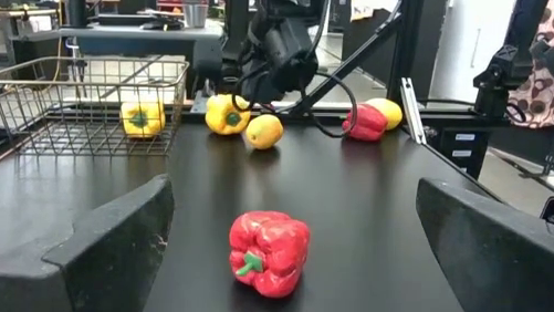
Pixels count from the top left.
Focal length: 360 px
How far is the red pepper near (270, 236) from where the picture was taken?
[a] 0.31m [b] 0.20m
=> [a]
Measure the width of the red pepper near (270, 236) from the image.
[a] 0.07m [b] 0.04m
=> [a]
